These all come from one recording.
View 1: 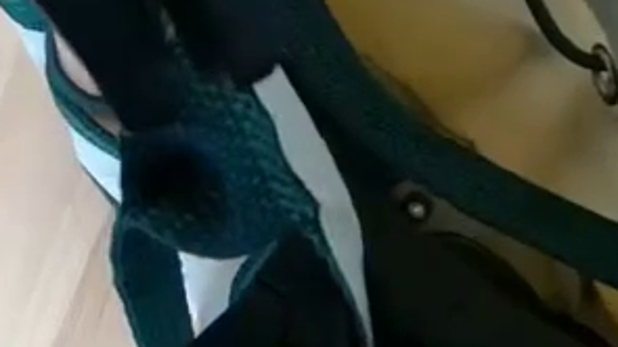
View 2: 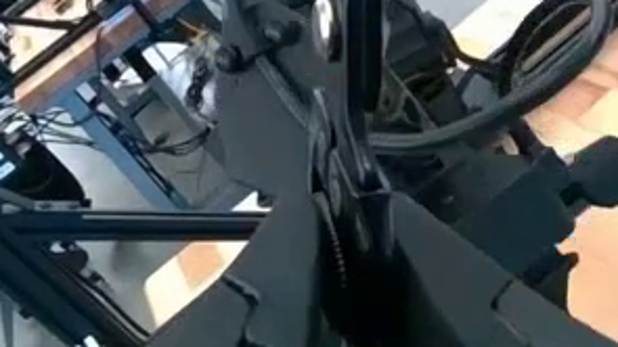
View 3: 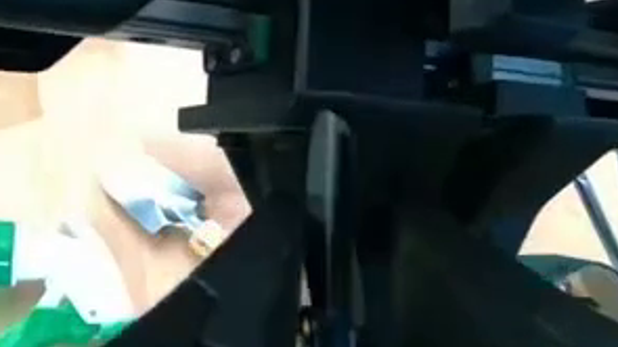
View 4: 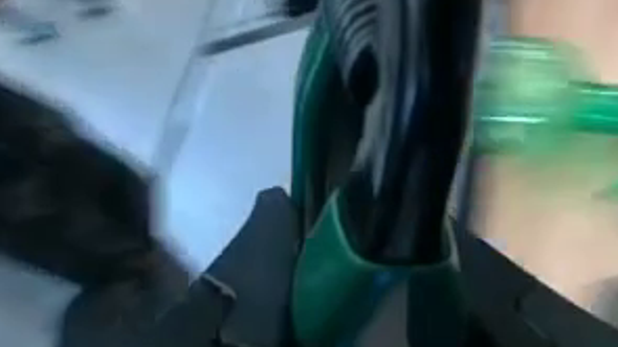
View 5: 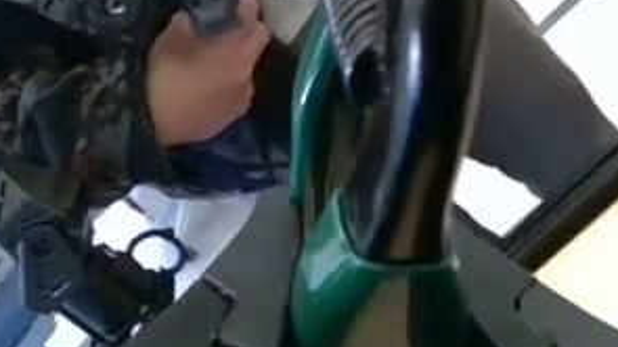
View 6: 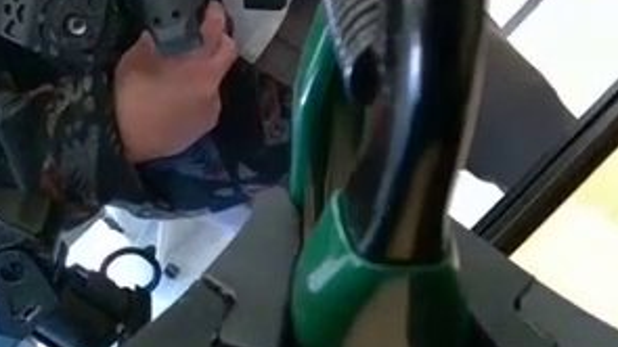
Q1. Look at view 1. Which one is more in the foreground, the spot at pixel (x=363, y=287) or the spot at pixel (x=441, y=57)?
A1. Looks like the spot at pixel (x=363, y=287).

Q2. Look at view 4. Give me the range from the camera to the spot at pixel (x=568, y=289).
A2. Estimated at 44.4cm.

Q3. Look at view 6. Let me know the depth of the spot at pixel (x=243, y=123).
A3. It's about 66.0cm away.

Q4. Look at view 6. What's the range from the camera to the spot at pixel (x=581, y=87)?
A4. I'd estimate 174.8cm.

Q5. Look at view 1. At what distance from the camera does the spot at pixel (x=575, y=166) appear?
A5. Its depth is about 10.1cm.

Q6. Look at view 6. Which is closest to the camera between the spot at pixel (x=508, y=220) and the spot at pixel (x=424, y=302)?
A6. The spot at pixel (x=424, y=302).

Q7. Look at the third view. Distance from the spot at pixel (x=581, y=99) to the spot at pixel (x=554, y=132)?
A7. I'd say 0.8cm.

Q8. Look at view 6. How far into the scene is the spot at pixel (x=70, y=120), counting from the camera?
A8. 55.0cm or so.

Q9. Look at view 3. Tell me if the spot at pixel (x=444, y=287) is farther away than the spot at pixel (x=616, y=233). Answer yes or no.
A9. No.

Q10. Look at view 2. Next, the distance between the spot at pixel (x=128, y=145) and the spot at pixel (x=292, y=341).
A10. I get 184.7cm.

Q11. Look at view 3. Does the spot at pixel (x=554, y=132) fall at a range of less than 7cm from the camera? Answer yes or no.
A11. No.

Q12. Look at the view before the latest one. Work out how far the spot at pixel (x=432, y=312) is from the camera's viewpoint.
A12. The camera is 6.6cm from the spot at pixel (x=432, y=312).

